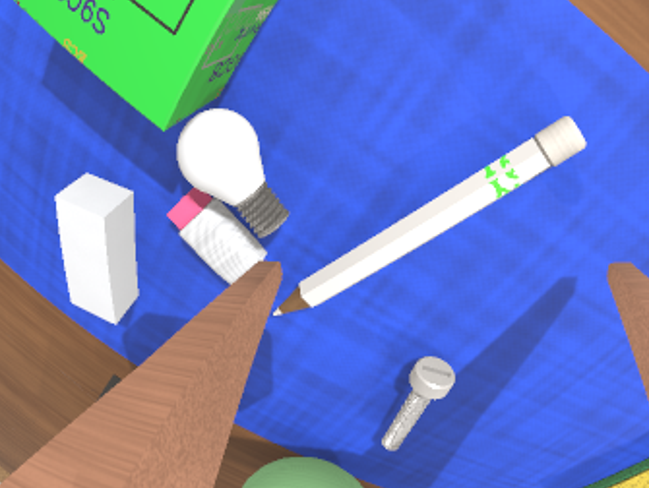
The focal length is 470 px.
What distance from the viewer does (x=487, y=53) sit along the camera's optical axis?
10.8 centimetres

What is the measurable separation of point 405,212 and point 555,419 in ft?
0.390

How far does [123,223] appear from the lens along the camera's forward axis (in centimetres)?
15.8

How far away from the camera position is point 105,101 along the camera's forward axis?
0.469ft

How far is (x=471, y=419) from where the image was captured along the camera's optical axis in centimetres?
18.5

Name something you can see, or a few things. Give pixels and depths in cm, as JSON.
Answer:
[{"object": "bulb", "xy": [229, 167], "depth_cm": 12.0}, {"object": "pencil", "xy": [440, 213], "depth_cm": 12.5}, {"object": "block", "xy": [99, 246], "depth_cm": 15.1}, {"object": "plug", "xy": [216, 235], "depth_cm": 14.6}, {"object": "bolt", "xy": [429, 384], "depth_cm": 15.6}]

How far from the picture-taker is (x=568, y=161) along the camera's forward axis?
0.117 meters

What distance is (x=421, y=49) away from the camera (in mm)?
111

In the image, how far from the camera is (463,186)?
0.401 feet

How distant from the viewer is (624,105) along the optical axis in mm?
105

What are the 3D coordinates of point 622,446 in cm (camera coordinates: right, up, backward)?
(13.5, -10.6, -18.3)

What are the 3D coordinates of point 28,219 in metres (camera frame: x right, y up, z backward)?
(-0.133, 0.005, -0.184)
